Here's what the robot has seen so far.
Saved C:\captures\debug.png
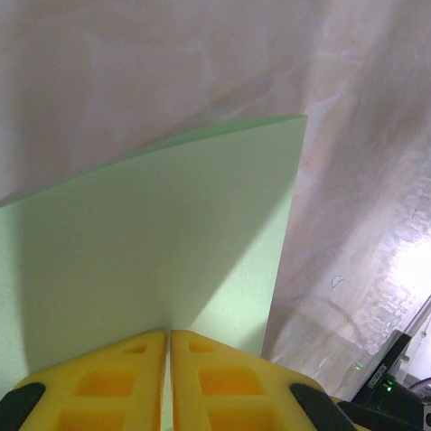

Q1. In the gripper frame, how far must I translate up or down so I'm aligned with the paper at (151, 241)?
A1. 0.035 m up

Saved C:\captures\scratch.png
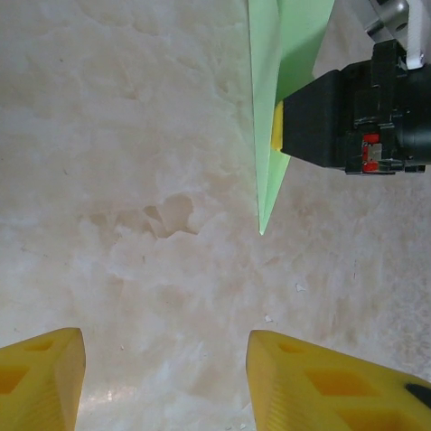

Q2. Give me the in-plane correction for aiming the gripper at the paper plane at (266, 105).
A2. 0.075 m to the right; 0.030 m up

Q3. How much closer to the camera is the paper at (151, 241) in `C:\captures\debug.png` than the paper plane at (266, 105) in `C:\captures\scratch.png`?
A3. 0.191 m

